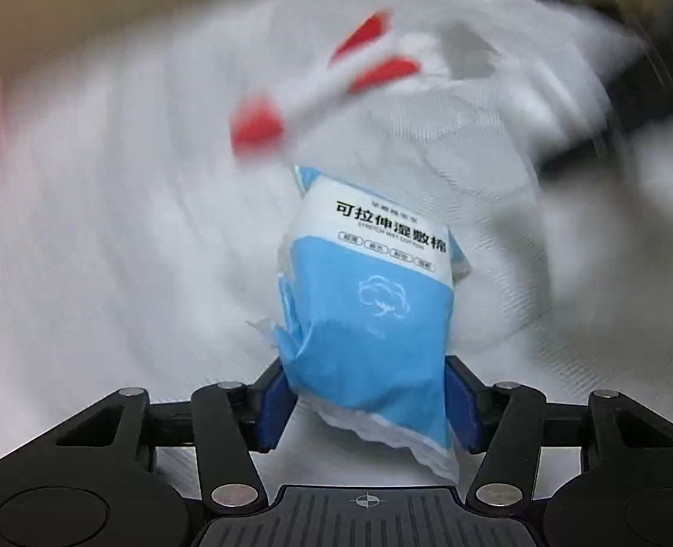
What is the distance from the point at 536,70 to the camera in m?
0.322

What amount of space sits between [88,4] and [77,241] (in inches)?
20.18

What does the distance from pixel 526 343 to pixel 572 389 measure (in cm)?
3.0

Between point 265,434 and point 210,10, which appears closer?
point 265,434

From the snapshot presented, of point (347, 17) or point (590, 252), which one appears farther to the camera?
point (347, 17)

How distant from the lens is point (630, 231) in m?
0.204

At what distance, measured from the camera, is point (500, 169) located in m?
0.254

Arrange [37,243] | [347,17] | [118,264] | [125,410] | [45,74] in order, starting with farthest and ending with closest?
[45,74]
[347,17]
[37,243]
[118,264]
[125,410]

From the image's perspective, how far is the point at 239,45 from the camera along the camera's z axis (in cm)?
49.2

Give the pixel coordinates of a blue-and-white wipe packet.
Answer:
[372, 305]

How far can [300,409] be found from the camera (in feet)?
0.612

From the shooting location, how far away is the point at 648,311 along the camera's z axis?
0.568ft

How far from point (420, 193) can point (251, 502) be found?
0.219 meters

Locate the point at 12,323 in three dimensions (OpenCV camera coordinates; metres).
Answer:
(-0.238, 0.039, 0.264)

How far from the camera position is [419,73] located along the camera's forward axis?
35.1 centimetres

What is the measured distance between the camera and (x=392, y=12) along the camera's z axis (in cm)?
46.6

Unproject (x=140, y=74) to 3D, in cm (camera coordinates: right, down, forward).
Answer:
(-26.6, -26.0, 51.6)

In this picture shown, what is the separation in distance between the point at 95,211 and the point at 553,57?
415 mm
